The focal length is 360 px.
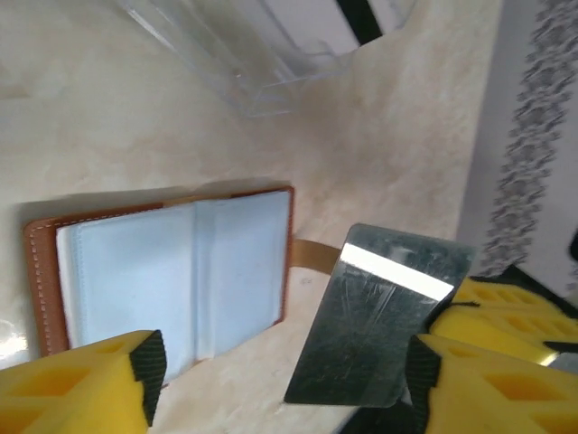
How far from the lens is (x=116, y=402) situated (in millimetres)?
68

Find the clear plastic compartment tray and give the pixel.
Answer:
(271, 54)

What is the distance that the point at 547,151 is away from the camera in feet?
1.865

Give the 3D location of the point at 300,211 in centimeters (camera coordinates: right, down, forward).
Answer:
(1.3, -0.7, 26.3)

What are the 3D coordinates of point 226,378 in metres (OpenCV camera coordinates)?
(-0.039, 0.108, 0.243)

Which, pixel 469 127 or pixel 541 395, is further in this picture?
pixel 469 127

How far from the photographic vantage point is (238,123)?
0.657 feet

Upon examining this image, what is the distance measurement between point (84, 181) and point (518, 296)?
0.656 feet

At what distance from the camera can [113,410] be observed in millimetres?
67

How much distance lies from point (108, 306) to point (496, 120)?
0.664 metres

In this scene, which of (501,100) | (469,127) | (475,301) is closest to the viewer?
(475,301)

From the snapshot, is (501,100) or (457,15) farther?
(501,100)

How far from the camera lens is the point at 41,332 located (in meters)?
0.140

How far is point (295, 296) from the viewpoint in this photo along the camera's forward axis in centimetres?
28.4

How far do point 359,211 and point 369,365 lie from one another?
206mm

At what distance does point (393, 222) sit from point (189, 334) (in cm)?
27.5

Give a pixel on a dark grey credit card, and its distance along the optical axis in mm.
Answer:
(379, 325), 136 mm

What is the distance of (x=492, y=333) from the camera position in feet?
0.431

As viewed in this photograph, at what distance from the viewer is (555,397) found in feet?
0.204
